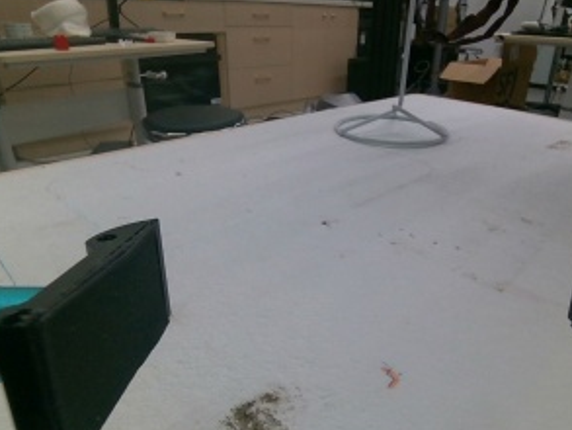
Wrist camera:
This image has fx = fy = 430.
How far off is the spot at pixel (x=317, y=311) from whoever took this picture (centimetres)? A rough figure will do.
21 cm
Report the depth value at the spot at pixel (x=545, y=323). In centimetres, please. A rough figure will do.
20 cm
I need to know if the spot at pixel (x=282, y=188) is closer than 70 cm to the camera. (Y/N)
Y
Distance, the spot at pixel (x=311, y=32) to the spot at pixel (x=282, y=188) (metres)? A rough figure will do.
3.10 m
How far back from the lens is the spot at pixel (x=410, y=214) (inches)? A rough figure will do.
12 in
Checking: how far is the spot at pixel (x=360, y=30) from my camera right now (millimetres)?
3397 mm
